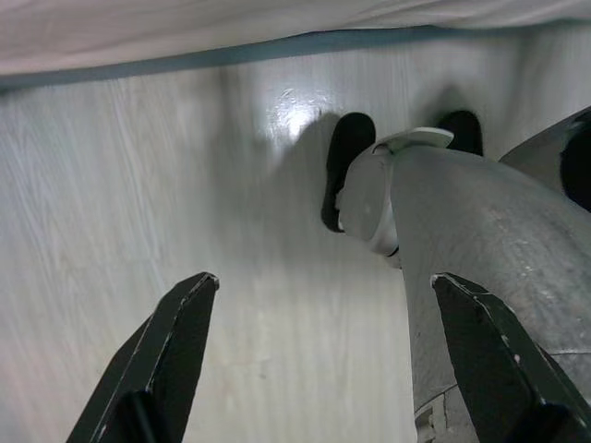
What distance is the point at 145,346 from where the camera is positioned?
74 millimetres

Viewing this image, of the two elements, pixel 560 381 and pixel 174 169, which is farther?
pixel 174 169

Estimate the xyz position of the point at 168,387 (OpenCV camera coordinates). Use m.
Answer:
(-0.026, 0.034, 0.076)

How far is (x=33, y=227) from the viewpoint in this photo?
2.007 ft

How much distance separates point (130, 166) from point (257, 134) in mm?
204

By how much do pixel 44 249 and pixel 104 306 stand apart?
0.446 ft

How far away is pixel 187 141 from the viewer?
57.4cm

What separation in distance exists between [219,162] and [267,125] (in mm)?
95

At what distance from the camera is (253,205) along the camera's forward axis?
0.605 metres

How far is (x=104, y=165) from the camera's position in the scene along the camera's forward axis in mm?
583

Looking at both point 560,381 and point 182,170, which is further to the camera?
point 182,170

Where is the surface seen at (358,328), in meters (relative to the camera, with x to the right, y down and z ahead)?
(0.108, 0.193, 0.677)

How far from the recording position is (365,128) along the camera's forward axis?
558mm

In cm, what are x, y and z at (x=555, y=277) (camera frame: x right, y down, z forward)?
(7.8, 1.7, 11.4)

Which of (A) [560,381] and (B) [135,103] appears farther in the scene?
(B) [135,103]

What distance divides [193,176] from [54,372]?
0.453 meters

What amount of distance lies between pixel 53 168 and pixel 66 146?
4.4cm

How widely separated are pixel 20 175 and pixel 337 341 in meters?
0.590

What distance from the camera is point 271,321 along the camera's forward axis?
669 mm

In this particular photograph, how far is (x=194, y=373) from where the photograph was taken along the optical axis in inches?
3.67

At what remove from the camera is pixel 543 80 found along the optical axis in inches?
22.10
